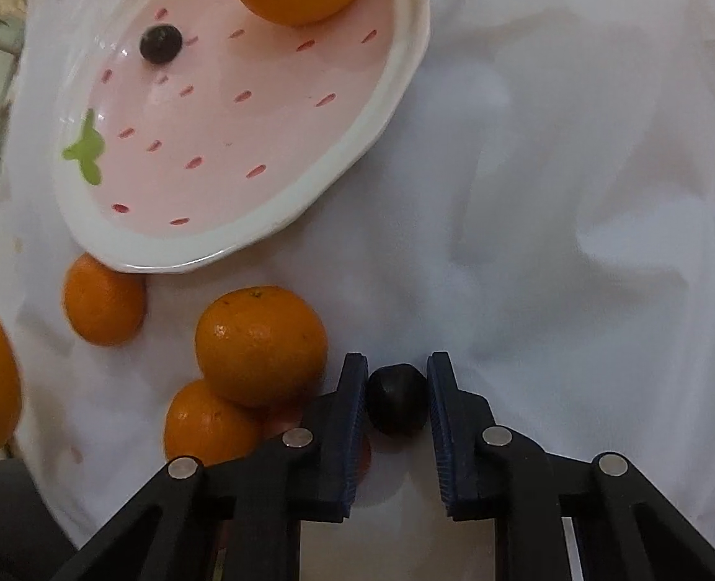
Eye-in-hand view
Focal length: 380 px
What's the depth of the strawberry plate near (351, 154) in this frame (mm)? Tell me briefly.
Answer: 111mm, roughly.
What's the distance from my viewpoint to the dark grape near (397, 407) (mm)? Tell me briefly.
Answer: The dark grape near (397, 407) sits about 108mm away.
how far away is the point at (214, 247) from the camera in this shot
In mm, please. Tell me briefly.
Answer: 123mm or so.
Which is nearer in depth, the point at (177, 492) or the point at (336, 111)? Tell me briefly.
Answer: the point at (177, 492)
